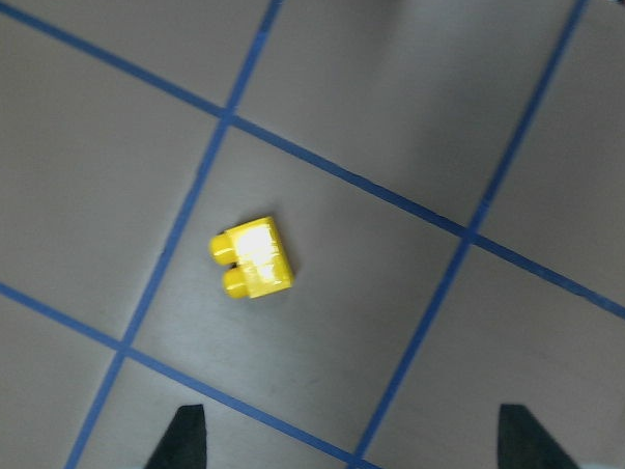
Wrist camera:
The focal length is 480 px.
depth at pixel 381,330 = 18in.
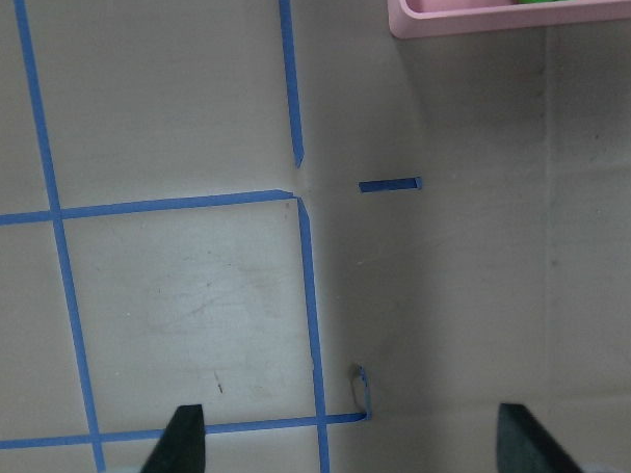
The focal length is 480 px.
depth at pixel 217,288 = 19in.
